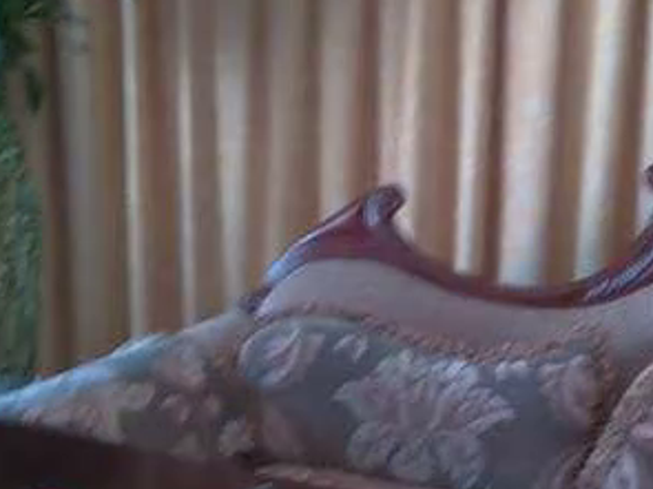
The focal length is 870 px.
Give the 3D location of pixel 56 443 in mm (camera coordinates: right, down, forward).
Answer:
(-200, 150, 668)

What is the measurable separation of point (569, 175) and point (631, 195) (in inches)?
6.50

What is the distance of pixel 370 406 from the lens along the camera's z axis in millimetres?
1541

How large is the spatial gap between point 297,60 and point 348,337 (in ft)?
3.651

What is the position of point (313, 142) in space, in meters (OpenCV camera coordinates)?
(-0.032, -0.286, 2.504)

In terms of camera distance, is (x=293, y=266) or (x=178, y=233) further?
(x=178, y=233)

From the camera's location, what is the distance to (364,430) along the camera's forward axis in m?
1.534

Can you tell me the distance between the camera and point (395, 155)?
7.822 ft

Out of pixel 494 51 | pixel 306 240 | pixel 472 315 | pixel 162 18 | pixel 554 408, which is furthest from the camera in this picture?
pixel 162 18

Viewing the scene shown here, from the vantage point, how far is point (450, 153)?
2.311 m

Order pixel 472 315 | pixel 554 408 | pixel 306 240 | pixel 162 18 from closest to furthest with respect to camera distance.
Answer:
pixel 554 408 < pixel 472 315 < pixel 306 240 < pixel 162 18

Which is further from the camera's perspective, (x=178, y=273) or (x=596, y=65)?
(x=178, y=273)

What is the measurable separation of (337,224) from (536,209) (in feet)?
1.986

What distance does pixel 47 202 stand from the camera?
2896mm

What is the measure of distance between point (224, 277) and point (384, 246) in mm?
950

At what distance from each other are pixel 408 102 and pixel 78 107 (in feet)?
3.554

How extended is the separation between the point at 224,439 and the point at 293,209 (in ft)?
3.514

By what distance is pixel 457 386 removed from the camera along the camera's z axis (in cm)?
150.9

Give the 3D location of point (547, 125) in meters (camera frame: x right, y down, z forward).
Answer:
(0.559, -0.302, 2.157)

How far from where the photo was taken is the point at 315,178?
8.279 ft

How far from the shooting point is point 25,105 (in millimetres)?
2426

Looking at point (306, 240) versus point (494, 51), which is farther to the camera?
point (494, 51)

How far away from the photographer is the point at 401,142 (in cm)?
236.1
